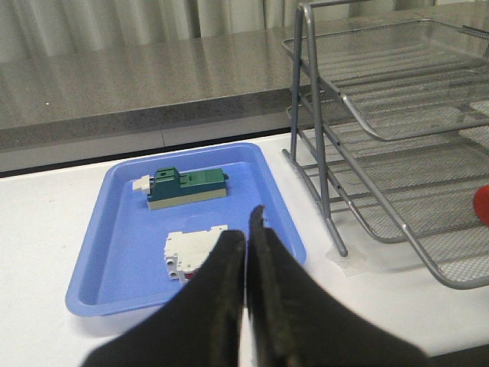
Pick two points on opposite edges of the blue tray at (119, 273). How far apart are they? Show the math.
Real span ≈ 26.7 cm
Edge pixels: (80, 251), (279, 193)
Span in the image = √((279 - 80)² + (251 - 193)²) = 207 px
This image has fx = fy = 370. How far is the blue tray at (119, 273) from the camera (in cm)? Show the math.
Depth = focal length × real span / span in the image = 370 × 26.7 / 207 = 47.7 cm
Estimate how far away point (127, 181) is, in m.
0.641
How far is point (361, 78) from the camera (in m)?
0.518
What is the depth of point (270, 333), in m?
0.065
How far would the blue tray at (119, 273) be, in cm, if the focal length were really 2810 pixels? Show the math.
Depth = focal length × real span / span in the image = 2810 × 26.7 / 207 = 362.4 cm
